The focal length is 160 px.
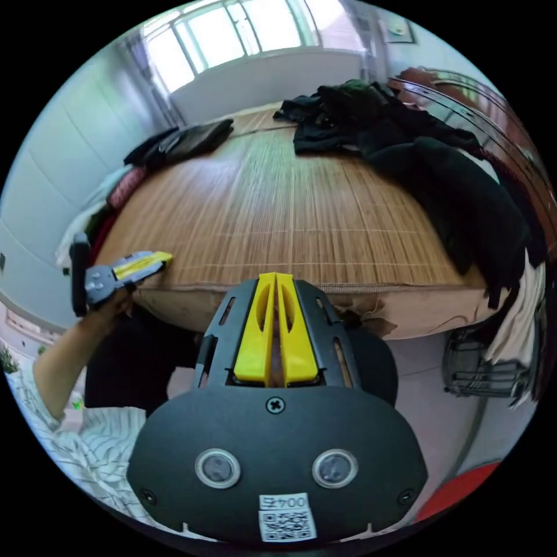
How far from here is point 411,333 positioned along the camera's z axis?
0.287m

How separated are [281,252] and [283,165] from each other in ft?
1.060

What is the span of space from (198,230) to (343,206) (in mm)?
343

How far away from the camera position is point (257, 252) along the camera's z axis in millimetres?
299

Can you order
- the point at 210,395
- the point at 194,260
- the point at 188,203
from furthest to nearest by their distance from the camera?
the point at 188,203 → the point at 194,260 → the point at 210,395

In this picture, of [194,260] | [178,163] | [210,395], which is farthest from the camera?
[178,163]

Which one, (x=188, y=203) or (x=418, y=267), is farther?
(x=188, y=203)

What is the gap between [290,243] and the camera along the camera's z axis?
294 mm

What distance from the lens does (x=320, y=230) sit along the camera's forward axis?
296mm

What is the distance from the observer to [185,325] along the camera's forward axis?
1.277 feet

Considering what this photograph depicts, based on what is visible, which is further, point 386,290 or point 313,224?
point 313,224

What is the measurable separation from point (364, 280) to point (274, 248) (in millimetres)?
168

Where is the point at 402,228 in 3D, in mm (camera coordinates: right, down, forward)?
(249, -110, 263)

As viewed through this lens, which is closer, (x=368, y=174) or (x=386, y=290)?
(x=386, y=290)

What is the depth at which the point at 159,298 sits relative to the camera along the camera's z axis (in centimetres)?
33.4

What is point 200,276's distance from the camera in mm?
299

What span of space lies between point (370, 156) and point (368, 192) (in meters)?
0.135

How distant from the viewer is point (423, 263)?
0.228 metres

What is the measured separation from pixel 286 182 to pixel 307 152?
19.2 centimetres

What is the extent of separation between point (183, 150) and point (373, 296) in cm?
111.1

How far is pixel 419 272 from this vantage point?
0.734 ft

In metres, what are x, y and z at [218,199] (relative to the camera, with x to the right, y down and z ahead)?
(-0.172, -0.231, 0.396)

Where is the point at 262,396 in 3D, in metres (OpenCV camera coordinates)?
(-0.006, 0.039, 0.047)
